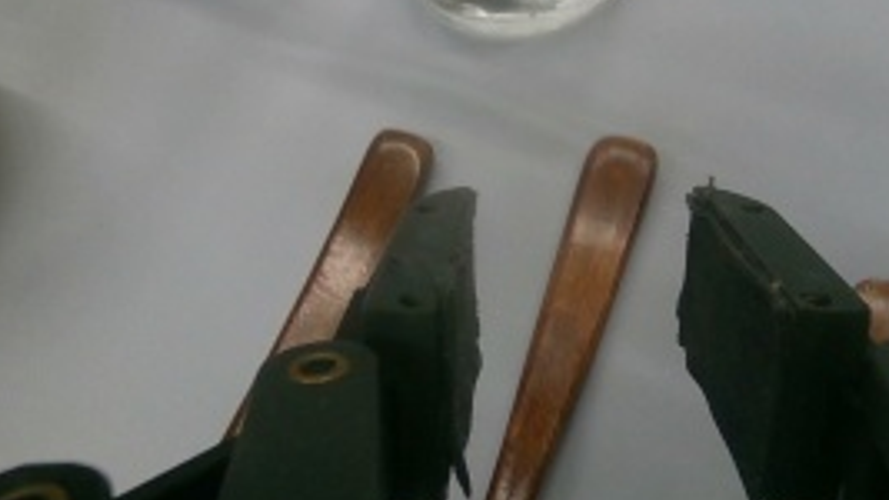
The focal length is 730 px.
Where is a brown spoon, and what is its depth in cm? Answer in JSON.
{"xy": [620, 165], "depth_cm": 15.8}
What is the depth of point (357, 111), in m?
0.182
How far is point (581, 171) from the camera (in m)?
0.167
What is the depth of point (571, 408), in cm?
14.3
